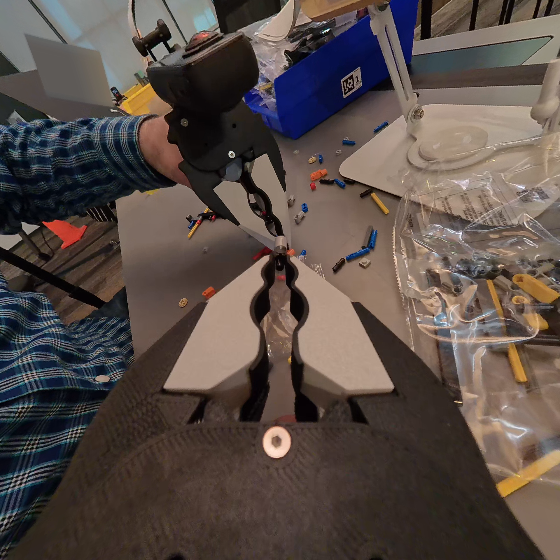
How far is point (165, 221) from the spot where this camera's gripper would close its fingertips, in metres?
0.424

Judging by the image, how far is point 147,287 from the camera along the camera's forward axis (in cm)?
36.7

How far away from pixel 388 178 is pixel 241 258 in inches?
8.16

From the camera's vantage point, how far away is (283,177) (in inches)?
9.35

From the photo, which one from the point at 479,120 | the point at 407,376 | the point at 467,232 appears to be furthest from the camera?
the point at 479,120

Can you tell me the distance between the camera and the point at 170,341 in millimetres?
77

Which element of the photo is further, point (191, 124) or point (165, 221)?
point (165, 221)

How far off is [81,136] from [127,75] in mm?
5068

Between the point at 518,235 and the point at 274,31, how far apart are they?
45.4 centimetres

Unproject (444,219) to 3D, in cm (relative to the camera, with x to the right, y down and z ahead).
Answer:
(15.5, -5.7, 22.1)

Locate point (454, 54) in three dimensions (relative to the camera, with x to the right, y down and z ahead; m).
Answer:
(0.295, -0.382, 0.398)

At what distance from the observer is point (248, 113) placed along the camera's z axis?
0.206 m

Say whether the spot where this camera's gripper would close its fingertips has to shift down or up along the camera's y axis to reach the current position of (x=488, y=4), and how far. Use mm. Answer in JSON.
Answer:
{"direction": "up", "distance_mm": 2302}

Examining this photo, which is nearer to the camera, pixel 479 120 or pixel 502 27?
pixel 479 120

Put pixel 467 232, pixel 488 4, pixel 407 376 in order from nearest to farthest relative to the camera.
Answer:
pixel 407 376 → pixel 467 232 → pixel 488 4

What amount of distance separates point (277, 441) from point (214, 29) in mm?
5822

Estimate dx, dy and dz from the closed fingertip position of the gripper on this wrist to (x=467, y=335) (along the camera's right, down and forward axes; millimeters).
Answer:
(126, 53, 6)

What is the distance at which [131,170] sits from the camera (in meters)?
0.264

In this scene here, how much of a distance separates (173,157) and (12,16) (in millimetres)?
5204

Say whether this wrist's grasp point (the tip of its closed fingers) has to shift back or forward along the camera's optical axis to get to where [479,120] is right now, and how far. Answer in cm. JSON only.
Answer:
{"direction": "forward", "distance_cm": 12.3}

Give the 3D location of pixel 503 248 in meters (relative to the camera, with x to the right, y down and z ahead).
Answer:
(0.173, -0.024, 0.182)

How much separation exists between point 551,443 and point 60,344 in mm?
367

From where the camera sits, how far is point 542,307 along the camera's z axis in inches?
5.85

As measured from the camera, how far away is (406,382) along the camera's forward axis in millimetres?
66

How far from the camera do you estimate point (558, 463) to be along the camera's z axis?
0.114 metres

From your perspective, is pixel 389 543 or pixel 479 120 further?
pixel 479 120

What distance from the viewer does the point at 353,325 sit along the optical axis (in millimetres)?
84
